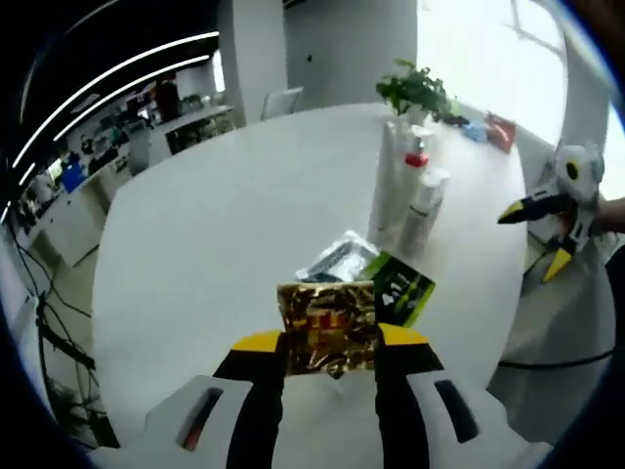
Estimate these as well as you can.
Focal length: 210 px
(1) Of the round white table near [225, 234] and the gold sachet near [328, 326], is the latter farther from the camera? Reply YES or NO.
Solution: NO
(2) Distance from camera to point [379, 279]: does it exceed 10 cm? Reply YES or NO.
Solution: YES
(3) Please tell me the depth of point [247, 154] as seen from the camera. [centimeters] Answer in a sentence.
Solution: From the viewpoint of this photo, point [247, 154] is 60.8 cm away.
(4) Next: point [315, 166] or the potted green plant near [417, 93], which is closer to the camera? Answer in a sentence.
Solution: The nearer to the camera, of point [315, 166] and the potted green plant near [417, 93], is point [315, 166].
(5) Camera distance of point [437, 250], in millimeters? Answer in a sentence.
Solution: The depth of point [437, 250] is 296 mm.
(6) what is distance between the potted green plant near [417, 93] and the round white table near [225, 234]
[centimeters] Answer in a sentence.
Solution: The distance of the potted green plant near [417, 93] from the round white table near [225, 234] is about 93.8 cm.
